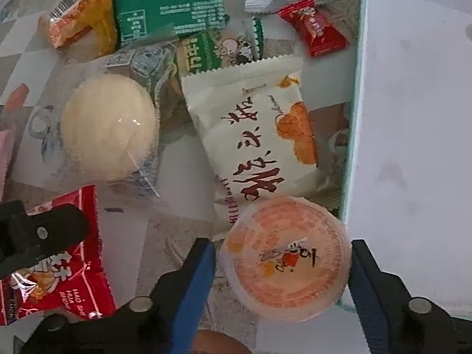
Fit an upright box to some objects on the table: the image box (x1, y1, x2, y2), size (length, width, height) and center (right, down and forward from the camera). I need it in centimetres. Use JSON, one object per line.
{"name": "round bread in plastic", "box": [60, 74, 158, 182], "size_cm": [5.1, 4.9, 4.3], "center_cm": [-6.5, -2.2, 15.9]}

